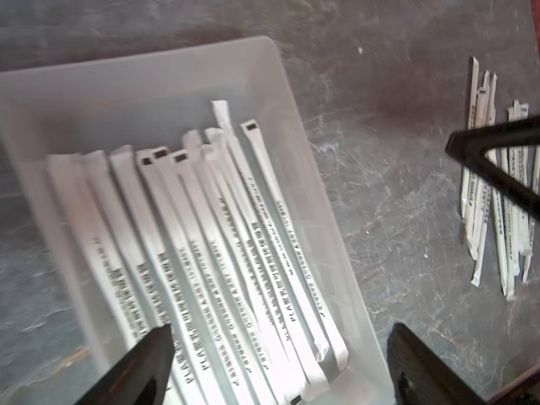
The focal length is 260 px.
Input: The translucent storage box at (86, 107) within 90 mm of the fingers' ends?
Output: nope
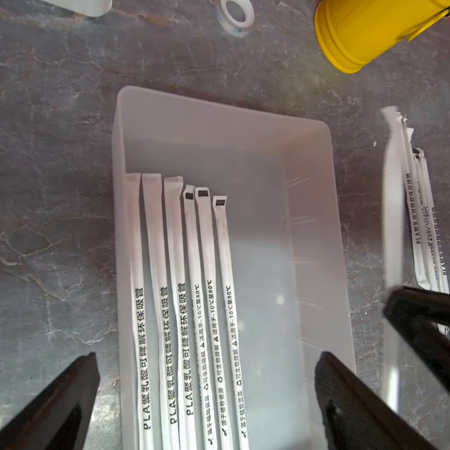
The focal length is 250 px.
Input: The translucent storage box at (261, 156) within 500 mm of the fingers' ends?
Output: yep
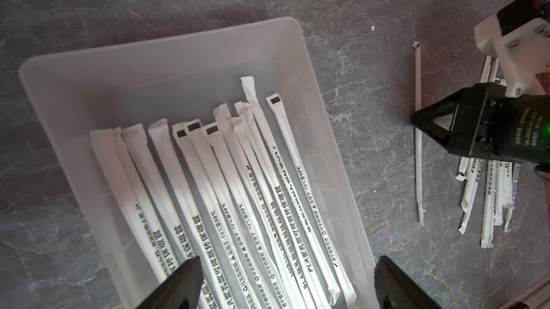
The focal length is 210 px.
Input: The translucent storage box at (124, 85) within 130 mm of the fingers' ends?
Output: nope
